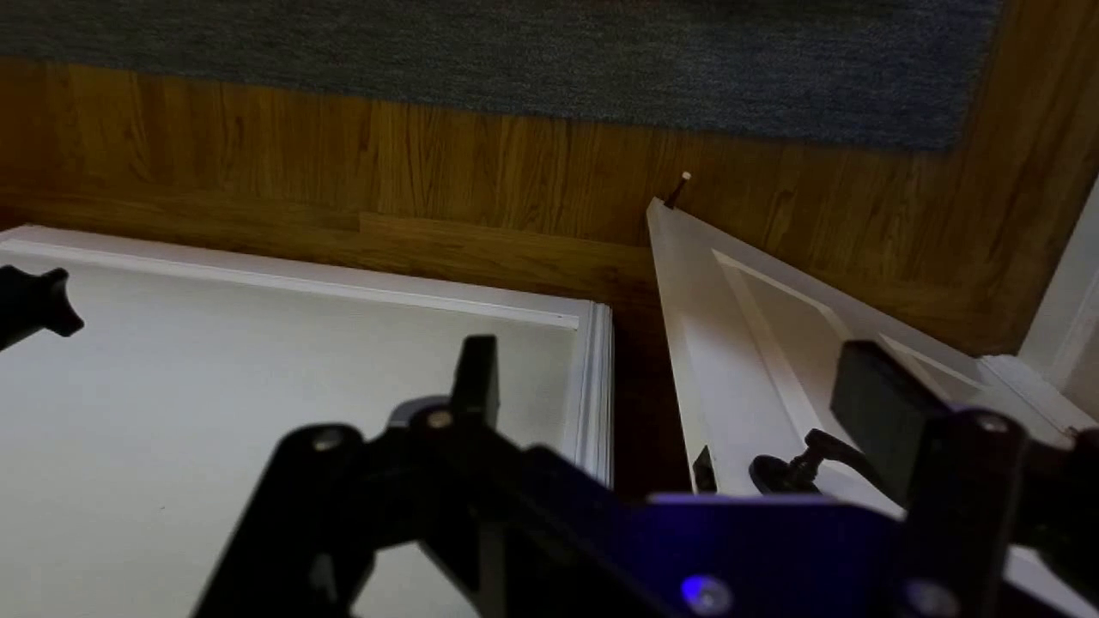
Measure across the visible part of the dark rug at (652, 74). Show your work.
Actual size ≈ 171.4 cm
Opposite edges: (177, 74), (980, 74)
Size in pixels = 980 - 177 = 803 px
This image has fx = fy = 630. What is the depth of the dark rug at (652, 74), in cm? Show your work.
Distance from the camera = focal length · actual size / size in pixels = 630 · 171.4 / 803 = 134.5 cm
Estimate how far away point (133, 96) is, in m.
1.454
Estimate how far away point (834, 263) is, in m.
1.484
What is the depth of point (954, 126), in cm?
131.1
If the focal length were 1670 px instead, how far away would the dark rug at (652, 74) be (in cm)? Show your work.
Distance from the camera = focal length · actual size / size in pixels = 1670 · 171.4 / 803 = 356.5 cm
